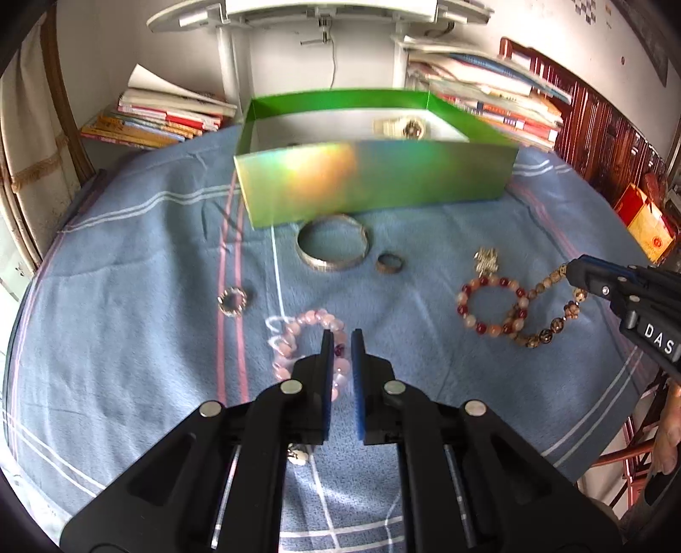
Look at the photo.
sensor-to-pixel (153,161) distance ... 33.8 cm
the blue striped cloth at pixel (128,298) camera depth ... 17.5 cm
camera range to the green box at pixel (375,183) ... 21.3 cm
